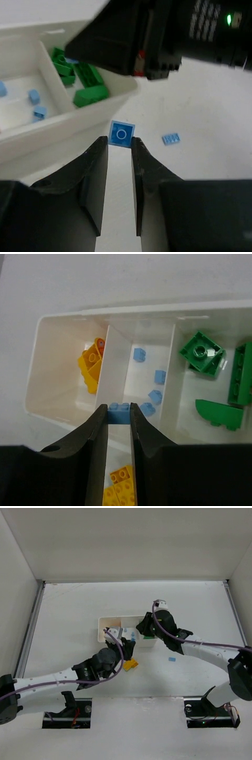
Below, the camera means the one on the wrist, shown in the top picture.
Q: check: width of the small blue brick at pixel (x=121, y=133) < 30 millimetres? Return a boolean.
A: True
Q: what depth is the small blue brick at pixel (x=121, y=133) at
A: 154 millimetres.
